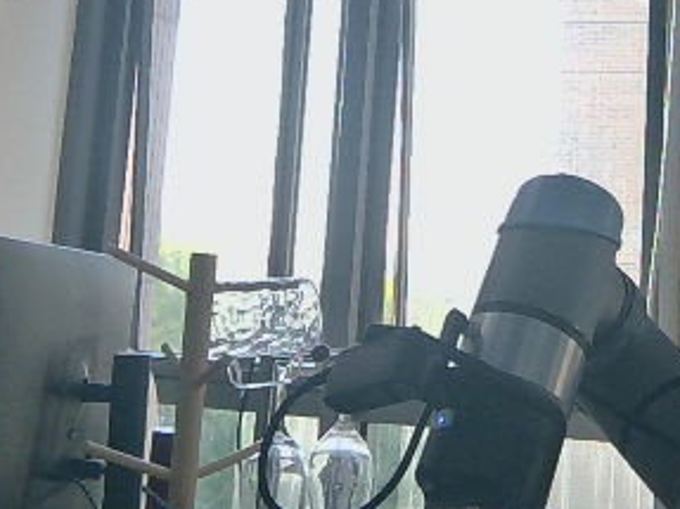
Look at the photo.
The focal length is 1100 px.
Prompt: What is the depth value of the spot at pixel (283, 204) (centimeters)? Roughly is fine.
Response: about 154 centimeters

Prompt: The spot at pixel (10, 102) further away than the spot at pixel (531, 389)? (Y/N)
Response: Y

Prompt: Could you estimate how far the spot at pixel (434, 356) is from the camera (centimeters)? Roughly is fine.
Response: about 60 centimeters

